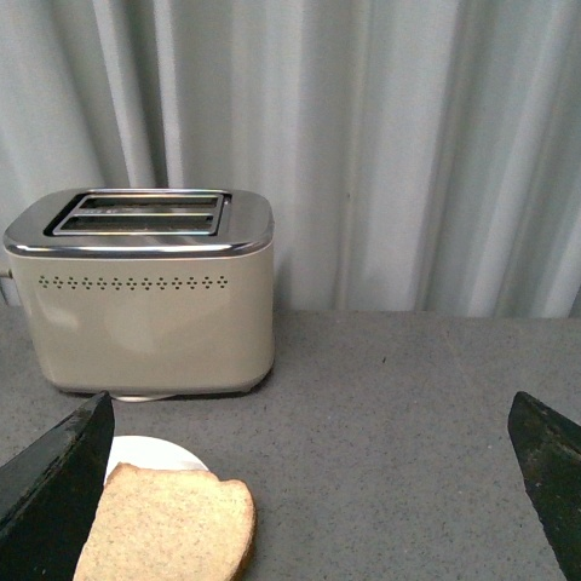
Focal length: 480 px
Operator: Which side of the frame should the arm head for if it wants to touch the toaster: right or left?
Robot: left
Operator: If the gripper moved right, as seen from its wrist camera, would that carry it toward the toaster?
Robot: no
